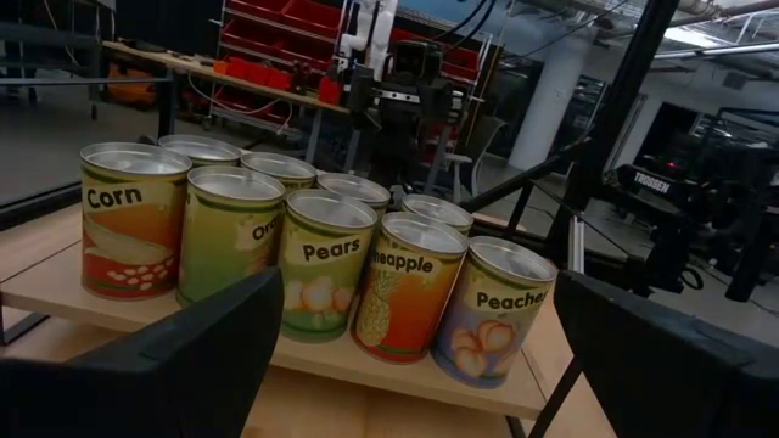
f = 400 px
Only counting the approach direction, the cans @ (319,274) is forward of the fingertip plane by 6 in.
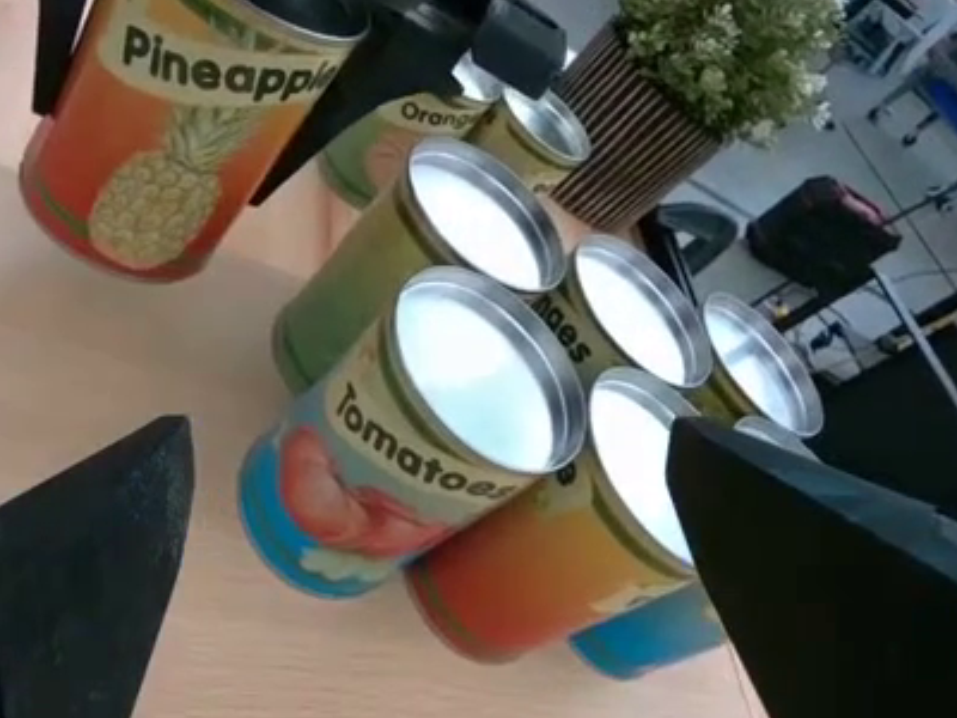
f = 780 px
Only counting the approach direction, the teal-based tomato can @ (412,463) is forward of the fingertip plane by 3 in.
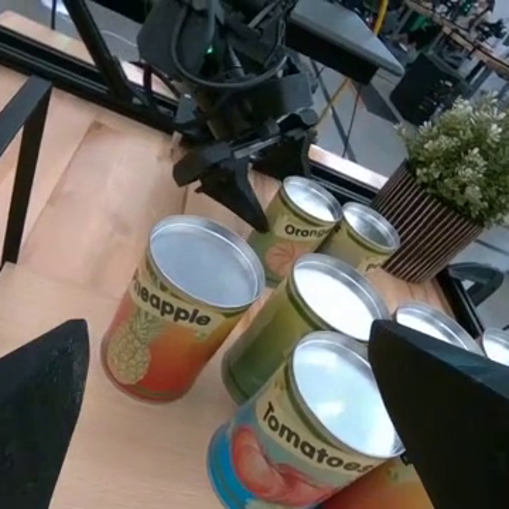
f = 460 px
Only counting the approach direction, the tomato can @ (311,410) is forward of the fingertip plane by 3 in.
